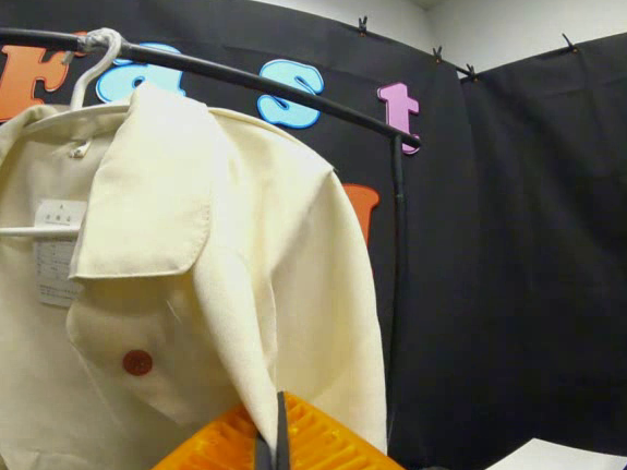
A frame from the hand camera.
What's the distance to the surface at [316, 257] from the camera position? [centimetres] Round it.

Approx. 19 cm.

What's the distance to the surface at [108, 72] from the camera position? [centimetres] Round it.

Approx. 69 cm.

What's the distance to the surface at [458, 73] from the camera position? [centimetres] Round it.

Approx. 141 cm.

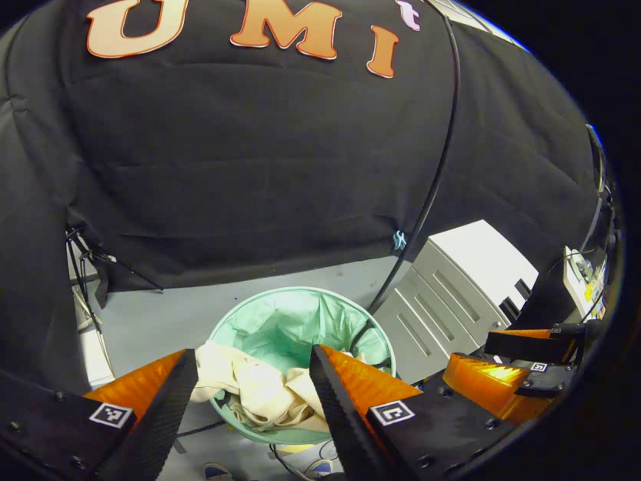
What's the distance to the surface at [48, 326] from the camera position? [centimetres] Round it.

Approx. 32 cm.

What's the distance to the surface at [388, 410] from the camera position? [centimetres] Round it.

Approx. 7 cm.

What's the distance to the surface at [234, 252] from the camera position? [centimetres] Round it.

Approx. 95 cm.

